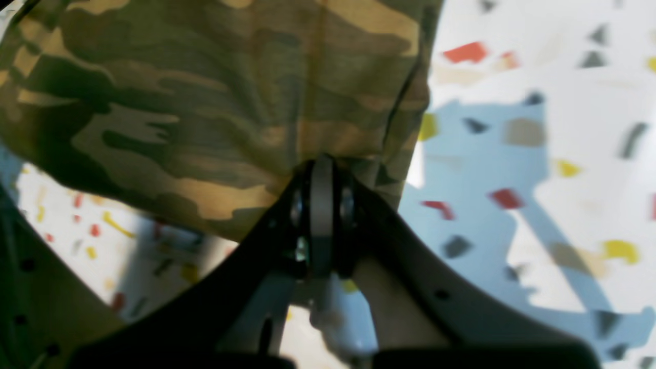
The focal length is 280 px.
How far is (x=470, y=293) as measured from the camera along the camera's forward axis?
5.7 cm

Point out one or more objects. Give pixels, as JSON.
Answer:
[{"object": "T-shirt", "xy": [204, 103]}]
